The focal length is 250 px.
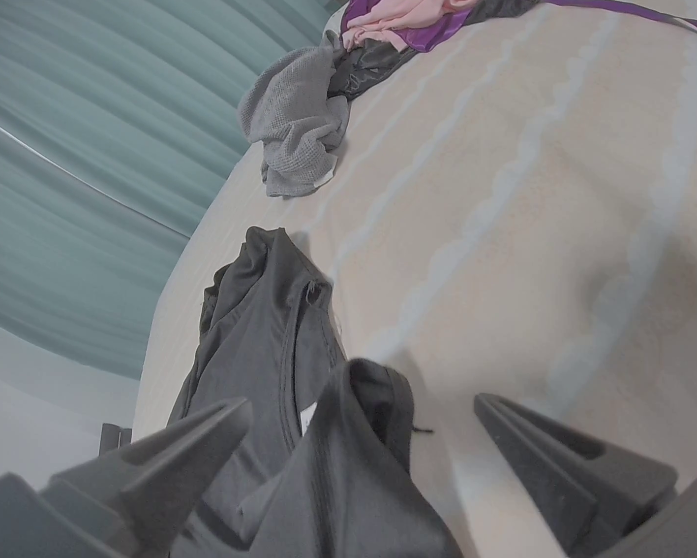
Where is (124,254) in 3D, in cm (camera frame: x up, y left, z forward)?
(14.7, 144.9, 132.0)

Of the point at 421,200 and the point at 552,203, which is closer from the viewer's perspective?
the point at 552,203

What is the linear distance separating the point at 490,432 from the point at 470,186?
12.6 centimetres

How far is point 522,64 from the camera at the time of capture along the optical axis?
13.5 centimetres

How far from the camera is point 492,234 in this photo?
4.55 inches

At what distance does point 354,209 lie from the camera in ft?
0.68

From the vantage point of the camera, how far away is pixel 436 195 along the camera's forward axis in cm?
15.1

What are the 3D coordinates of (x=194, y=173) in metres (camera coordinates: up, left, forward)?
(0.583, 0.870, 1.236)

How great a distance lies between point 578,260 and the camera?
0.269 ft

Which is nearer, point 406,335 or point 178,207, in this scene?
point 406,335

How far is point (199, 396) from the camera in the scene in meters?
0.28

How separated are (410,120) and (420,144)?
46 millimetres

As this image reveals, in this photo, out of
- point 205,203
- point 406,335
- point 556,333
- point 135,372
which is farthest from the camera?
point 135,372

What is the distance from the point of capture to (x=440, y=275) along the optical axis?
128 mm

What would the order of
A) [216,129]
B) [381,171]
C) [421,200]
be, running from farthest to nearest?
[216,129] → [381,171] → [421,200]

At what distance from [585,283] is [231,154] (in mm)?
1560

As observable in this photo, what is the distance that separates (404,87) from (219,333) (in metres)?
0.36

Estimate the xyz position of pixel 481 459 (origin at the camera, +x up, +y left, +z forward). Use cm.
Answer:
(-7.2, -5.2, 8.1)

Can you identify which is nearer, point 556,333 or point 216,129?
point 556,333

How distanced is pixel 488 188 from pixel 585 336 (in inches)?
3.58

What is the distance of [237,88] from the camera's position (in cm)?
107.8

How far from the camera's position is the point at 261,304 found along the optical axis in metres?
0.23

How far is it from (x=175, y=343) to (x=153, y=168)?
1.20 meters
